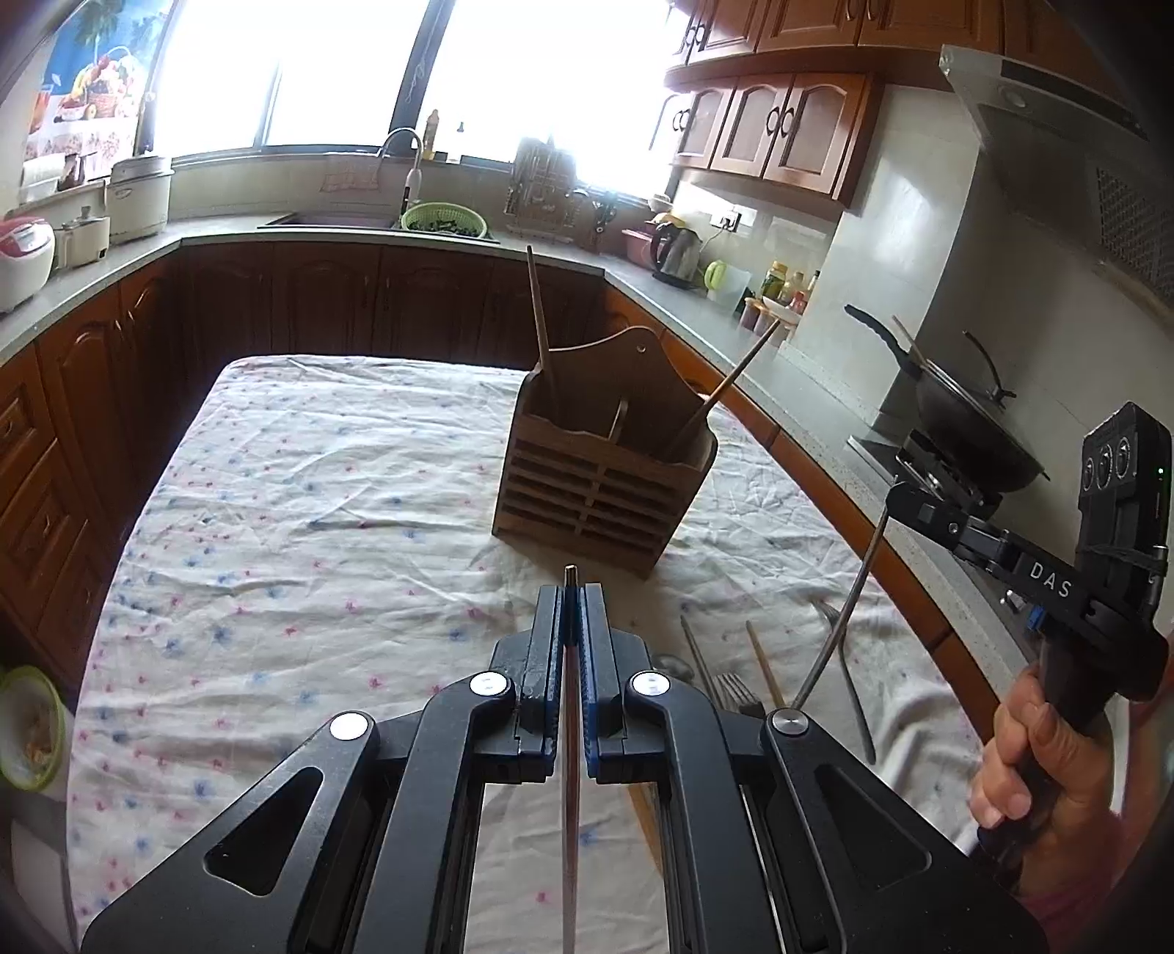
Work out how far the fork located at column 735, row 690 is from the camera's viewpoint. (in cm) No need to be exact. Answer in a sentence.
The z-distance from the camera to the fork located at column 735, row 690 is 30 cm.
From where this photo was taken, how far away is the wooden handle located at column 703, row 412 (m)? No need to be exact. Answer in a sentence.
The distance between the lens and the wooden handle located at column 703, row 412 is 0.35 m.
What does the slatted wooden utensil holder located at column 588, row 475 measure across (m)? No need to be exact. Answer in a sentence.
The slatted wooden utensil holder located at column 588, row 475 is approximately 0.14 m in width.
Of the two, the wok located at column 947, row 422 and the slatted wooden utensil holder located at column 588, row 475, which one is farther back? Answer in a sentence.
Comparing the slatted wooden utensil holder located at column 588, row 475 and the wok located at column 947, row 422, the more distant object is the wok.
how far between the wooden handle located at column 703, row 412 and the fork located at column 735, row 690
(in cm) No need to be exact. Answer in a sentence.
Measured in 3D, the distance from the wooden handle located at column 703, row 412 to the fork located at column 735, row 690 is 22 cm.
